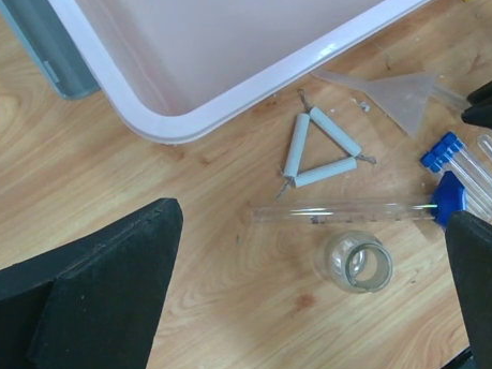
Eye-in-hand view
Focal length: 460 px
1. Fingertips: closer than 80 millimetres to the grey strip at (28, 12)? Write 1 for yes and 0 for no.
0
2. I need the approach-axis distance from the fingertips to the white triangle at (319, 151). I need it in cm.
approximately 17.5 centimetres
